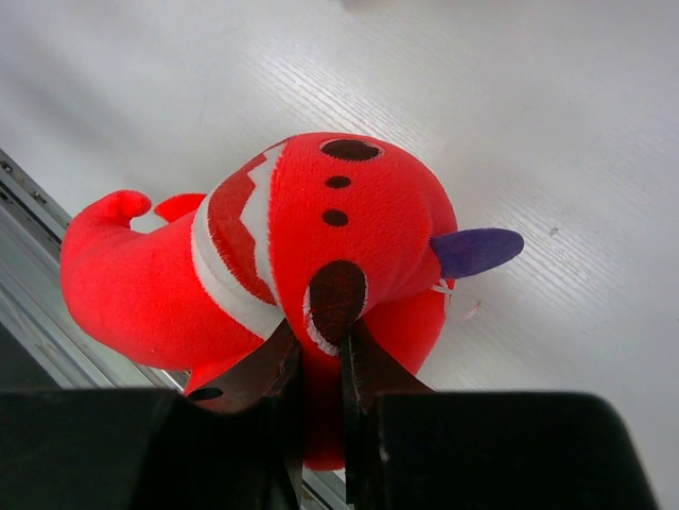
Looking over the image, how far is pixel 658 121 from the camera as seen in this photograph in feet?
0.84

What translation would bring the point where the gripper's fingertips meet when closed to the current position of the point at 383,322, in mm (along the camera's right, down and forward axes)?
(19, 2, -13)

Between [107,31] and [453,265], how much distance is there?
0.38 m

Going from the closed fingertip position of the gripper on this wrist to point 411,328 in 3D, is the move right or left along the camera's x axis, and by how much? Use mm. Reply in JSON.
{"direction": "right", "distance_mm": 29}

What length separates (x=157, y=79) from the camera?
0.34m

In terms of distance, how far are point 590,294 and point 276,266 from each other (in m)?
0.23

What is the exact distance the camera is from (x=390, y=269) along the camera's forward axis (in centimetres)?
12.2

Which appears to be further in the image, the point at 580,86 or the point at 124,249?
the point at 580,86

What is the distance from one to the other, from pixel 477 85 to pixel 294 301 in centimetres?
23.5

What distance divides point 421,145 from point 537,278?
12.0cm

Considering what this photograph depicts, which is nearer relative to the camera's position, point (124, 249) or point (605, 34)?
point (124, 249)

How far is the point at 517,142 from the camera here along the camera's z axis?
0.28 metres

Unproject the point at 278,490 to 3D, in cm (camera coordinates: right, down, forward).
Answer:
(-1.0, 3.7, 6.6)

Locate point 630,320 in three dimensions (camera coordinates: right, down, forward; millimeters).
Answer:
(184, 40, 264)

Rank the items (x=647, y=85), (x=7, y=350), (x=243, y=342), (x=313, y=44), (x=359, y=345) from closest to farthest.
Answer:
(x=359, y=345), (x=243, y=342), (x=647, y=85), (x=313, y=44), (x=7, y=350)

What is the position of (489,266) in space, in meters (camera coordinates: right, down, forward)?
(0.050, 0.003, 0.143)

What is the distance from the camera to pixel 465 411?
3.3 cm

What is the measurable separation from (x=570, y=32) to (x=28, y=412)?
32.9cm

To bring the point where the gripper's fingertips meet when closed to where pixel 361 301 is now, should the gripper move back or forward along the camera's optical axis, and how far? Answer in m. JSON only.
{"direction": "back", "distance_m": 0.035}

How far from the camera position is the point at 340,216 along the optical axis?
0.12 m

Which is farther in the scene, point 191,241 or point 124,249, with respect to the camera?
point 124,249

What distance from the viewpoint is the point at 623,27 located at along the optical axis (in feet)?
0.85

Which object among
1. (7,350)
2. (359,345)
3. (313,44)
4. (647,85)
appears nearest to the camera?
(359,345)

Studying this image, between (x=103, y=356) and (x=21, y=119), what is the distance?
0.23 m

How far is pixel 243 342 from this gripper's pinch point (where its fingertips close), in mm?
33

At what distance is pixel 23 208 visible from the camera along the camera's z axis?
0.39m

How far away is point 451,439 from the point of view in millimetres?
31
